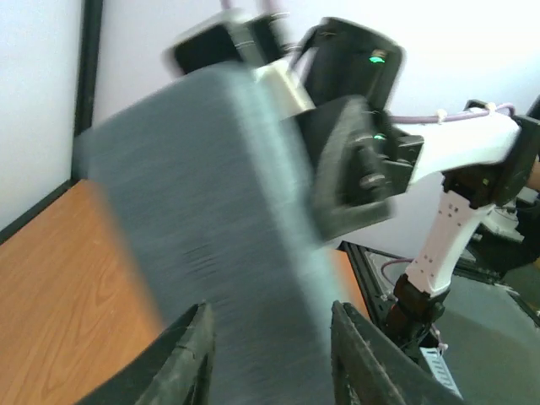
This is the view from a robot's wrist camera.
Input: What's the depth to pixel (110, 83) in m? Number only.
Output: 0.747
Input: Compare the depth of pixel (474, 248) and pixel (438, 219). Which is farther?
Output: pixel (474, 248)
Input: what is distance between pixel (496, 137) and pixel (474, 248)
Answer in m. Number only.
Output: 1.045
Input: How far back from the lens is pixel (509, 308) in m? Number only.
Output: 0.922
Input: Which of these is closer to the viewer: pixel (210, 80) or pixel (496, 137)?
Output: pixel (210, 80)
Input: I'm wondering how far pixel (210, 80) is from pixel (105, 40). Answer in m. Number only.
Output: 0.763
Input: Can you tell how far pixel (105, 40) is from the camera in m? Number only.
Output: 0.707
